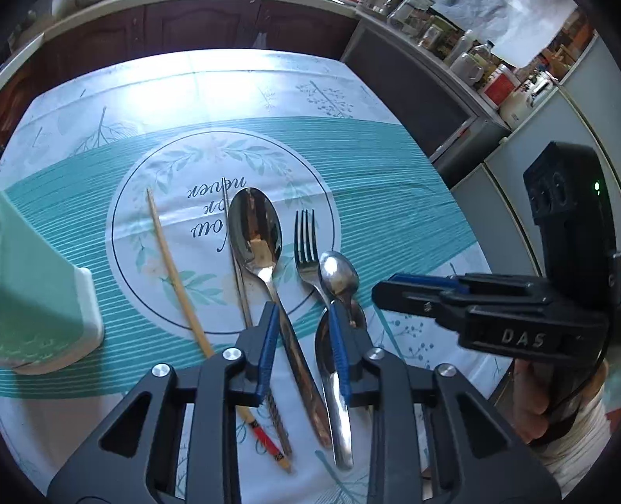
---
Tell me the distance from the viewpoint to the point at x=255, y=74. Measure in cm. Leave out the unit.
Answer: 32.7
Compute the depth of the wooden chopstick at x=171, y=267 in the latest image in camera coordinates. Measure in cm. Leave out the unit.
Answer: 17.9
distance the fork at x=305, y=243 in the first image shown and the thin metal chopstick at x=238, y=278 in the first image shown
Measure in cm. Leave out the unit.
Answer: 7.1
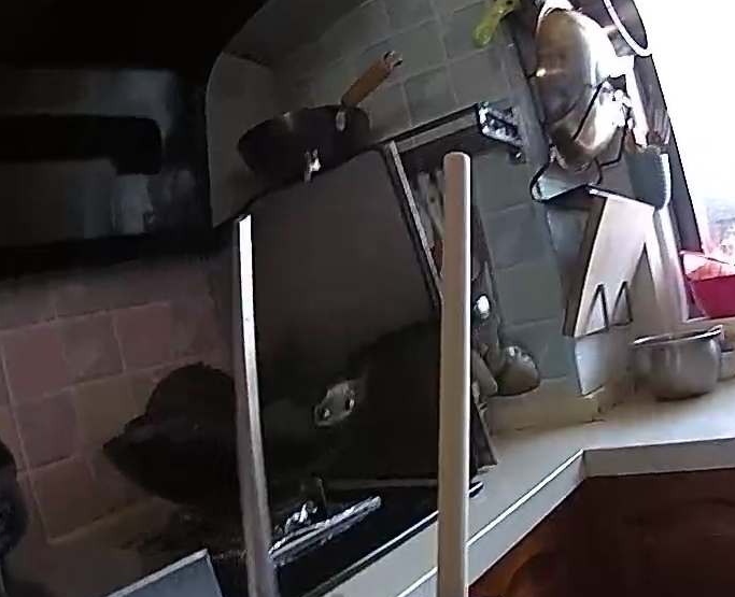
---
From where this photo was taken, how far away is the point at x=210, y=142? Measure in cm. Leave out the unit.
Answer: 124.3
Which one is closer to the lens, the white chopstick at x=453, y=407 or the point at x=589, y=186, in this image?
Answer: white chopstick at x=453, y=407
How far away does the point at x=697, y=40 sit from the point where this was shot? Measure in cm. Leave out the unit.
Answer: 151.8
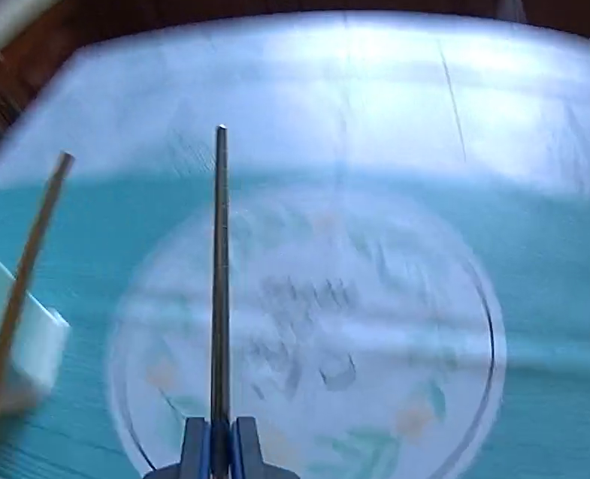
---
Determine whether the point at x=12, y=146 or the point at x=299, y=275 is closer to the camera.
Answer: point at x=299, y=275
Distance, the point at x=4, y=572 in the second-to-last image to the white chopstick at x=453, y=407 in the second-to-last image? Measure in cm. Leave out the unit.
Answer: 58.6
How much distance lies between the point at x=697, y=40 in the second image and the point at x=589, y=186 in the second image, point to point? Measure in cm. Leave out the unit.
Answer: 83.3
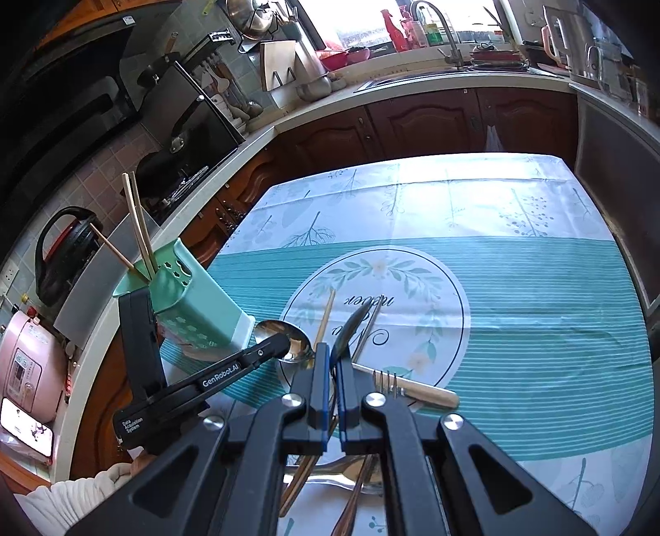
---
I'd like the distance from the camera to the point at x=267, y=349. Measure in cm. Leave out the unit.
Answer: 22.1
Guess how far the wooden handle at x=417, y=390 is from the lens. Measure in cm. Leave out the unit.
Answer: 18.6
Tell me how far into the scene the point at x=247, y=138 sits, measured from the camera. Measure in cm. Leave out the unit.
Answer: 90.8
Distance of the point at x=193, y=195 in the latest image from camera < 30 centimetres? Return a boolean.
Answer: false
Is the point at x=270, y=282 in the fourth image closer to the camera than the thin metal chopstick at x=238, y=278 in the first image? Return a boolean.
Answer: false
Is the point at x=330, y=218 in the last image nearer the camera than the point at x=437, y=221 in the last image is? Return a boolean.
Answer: false
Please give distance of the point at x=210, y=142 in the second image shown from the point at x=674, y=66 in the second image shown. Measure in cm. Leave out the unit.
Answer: 118.4
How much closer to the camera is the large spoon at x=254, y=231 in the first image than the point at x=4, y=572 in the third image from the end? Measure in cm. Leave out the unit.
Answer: 32.9
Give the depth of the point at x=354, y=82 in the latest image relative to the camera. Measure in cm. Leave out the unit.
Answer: 102.9
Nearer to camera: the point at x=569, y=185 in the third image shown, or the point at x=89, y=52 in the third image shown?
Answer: point at x=569, y=185 in the third image shown
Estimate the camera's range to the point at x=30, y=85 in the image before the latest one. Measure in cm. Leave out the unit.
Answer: 63.3
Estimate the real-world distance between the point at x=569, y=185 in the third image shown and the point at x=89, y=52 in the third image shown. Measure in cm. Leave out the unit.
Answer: 55.4
